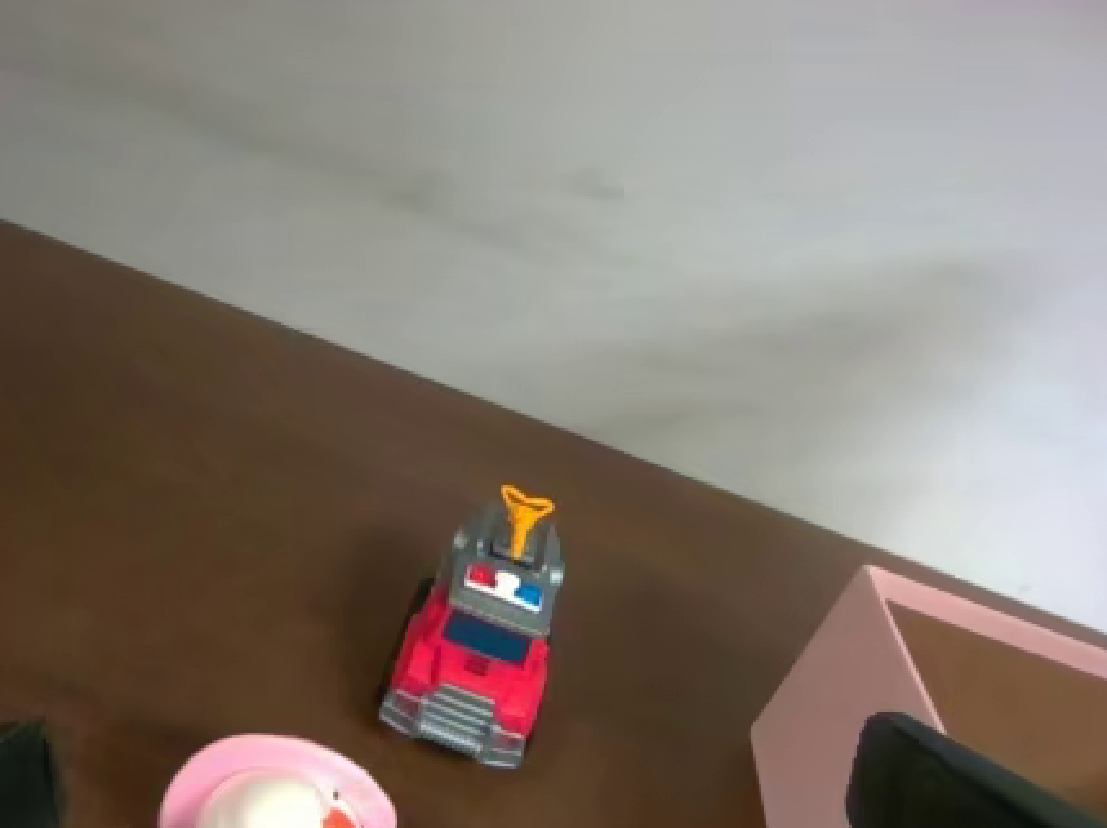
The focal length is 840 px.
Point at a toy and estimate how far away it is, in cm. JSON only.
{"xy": [473, 659], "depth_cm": 31.2}
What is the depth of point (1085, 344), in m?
0.542
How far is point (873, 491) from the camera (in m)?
0.612
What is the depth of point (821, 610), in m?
0.520
